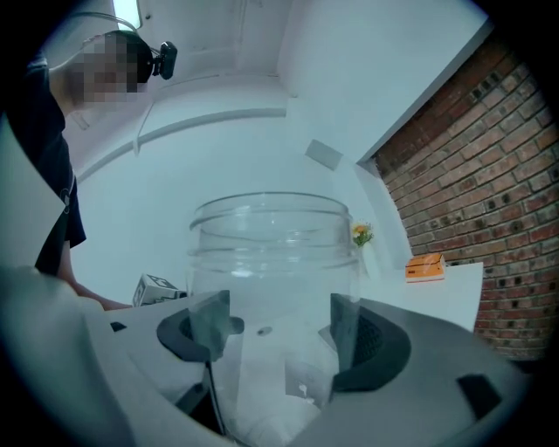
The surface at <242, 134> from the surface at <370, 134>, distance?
80.9cm
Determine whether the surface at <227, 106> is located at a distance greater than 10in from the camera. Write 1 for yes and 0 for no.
1
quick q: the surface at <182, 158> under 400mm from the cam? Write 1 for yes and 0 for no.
0
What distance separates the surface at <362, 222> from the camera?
59.6cm
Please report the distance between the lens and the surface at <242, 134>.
80.5cm
